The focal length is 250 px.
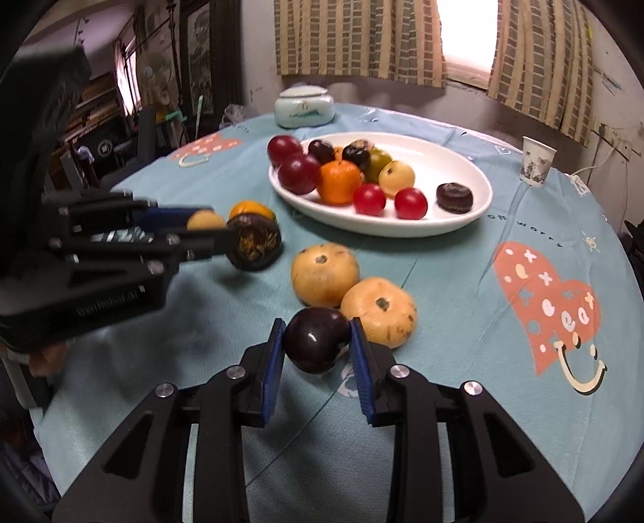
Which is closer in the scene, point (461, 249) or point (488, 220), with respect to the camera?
point (461, 249)

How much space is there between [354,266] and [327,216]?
0.171ft

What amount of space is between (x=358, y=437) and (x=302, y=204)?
0.170 meters

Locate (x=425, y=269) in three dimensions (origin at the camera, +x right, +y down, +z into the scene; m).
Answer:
(0.084, 0.005, 0.182)

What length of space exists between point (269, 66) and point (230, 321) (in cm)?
159.6

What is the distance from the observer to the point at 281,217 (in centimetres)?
23.5

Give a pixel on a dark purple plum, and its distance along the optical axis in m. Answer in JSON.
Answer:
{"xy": [316, 344], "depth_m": 0.101}

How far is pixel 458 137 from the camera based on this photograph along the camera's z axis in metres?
0.435

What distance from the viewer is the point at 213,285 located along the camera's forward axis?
0.592 feet

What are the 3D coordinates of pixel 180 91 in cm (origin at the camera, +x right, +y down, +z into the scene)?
(-109.2, -135.3, 137.5)

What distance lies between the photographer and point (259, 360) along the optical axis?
0.277ft

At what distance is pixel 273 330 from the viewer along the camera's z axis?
10.5 cm

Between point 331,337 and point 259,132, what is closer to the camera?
point 331,337

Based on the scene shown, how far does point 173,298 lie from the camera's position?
0.171 metres

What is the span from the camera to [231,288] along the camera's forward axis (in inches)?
7.01

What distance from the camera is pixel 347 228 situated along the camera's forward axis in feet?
0.648

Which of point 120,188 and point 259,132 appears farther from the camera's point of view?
point 259,132

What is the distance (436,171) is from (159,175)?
44.1cm
